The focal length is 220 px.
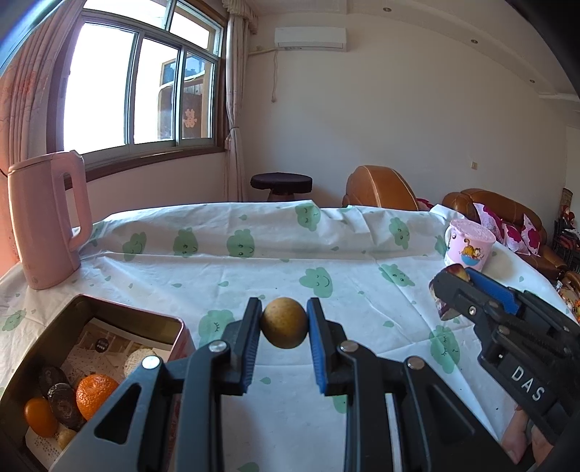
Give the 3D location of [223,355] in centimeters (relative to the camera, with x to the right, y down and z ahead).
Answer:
(-2.2, 4.0, 7.4)

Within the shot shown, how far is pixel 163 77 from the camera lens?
1145 mm

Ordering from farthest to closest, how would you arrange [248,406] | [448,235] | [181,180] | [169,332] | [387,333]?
[181,180] → [448,235] → [387,333] → [169,332] → [248,406]

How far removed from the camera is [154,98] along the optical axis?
3.798 feet

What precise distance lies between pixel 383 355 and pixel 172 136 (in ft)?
6.329

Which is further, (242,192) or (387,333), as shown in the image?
(242,192)

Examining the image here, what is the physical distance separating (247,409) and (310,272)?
210 millimetres

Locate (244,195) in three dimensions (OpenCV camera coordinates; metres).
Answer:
(-0.439, -0.587, 2.387)

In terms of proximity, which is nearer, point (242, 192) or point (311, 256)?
point (311, 256)

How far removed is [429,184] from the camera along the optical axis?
210.2cm

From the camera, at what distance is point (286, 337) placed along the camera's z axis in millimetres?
103

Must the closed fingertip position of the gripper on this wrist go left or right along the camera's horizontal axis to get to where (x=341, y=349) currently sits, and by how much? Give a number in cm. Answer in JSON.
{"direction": "right", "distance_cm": 2.2}

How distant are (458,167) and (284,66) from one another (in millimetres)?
2347

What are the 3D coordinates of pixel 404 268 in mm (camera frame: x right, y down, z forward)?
(199, 33, 326)

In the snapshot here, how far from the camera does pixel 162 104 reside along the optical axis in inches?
49.57

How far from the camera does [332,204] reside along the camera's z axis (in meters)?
2.472

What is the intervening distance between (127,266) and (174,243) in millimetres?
90

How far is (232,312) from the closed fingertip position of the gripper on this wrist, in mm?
120

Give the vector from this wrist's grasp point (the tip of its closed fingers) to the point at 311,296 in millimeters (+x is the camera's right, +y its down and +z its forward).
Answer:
(35, 23, 135)

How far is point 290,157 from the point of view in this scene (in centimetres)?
233.4

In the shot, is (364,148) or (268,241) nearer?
(268,241)

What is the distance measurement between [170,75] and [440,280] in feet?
6.757

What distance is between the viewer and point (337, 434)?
0.116 meters

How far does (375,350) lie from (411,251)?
10.03 inches

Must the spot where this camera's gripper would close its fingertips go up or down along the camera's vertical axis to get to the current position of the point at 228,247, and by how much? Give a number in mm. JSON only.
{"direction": "up", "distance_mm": 36}

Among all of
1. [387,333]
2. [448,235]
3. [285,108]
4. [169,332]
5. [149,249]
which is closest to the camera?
[169,332]

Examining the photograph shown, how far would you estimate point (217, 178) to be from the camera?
209.6 cm
